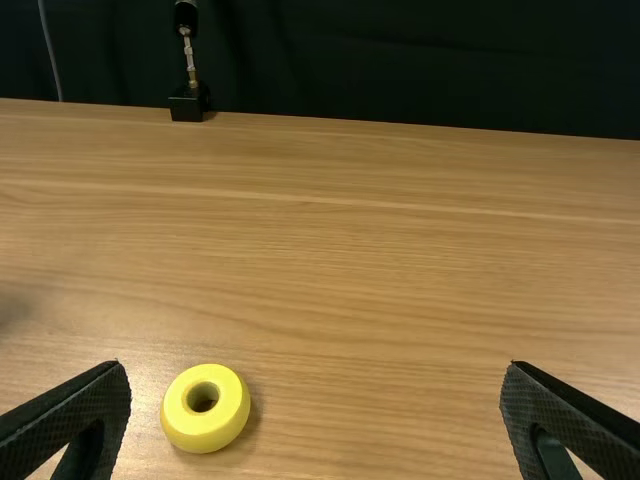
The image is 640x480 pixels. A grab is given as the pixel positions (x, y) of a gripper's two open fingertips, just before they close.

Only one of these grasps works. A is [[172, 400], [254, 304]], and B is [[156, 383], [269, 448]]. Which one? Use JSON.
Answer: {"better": "B", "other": "finger_hits_object"}

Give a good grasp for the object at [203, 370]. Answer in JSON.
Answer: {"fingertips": [[144, 440], [266, 392]]}

